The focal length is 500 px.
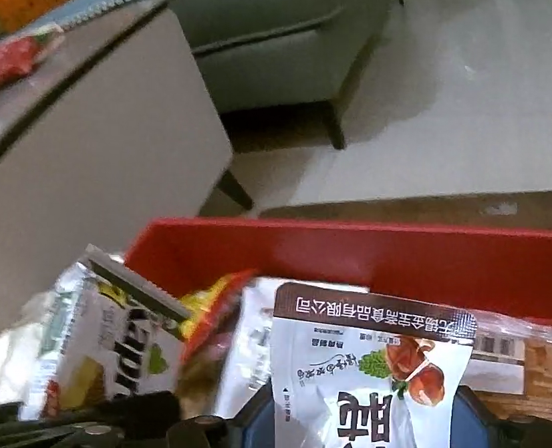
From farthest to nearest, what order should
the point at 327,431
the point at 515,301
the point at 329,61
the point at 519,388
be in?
the point at 329,61, the point at 515,301, the point at 519,388, the point at 327,431

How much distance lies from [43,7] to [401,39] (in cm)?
92.8

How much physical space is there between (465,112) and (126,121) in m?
0.651

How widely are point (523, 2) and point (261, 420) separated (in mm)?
1604

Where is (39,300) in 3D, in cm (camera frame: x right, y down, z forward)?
(-21.3, 6.1, 40.4)

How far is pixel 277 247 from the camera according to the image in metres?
0.289

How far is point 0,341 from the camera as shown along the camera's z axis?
1.237ft

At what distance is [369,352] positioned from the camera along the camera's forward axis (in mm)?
135

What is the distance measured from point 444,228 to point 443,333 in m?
0.111

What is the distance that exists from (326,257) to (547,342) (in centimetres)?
12.9

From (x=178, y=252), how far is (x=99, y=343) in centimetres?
16.0

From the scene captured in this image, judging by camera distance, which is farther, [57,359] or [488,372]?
[488,372]

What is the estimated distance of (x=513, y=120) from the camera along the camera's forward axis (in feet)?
2.815

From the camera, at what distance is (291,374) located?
132mm

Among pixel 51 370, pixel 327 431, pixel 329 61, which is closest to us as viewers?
pixel 327 431

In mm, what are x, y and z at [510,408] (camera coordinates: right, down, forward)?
(90, 72, 168)

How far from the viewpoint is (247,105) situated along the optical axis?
2.895 ft

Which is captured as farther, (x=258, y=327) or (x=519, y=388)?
(x=258, y=327)

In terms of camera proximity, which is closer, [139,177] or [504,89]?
[139,177]

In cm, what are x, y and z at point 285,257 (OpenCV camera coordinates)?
(0.6, 1.9, 29.2)

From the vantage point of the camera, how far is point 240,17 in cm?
75.1

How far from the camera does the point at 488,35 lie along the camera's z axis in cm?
117.4

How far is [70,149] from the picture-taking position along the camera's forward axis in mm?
515
